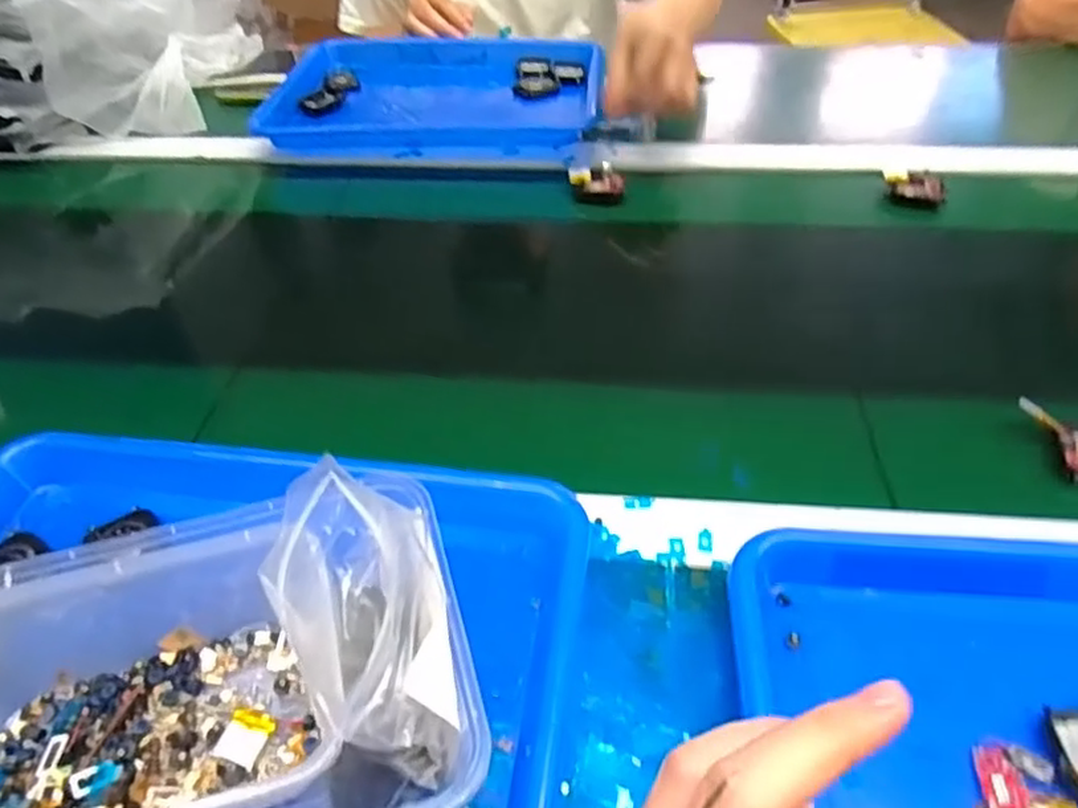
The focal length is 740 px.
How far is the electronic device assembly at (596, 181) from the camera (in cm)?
66.9
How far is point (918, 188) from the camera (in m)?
0.638
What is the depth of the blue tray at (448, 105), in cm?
78.0
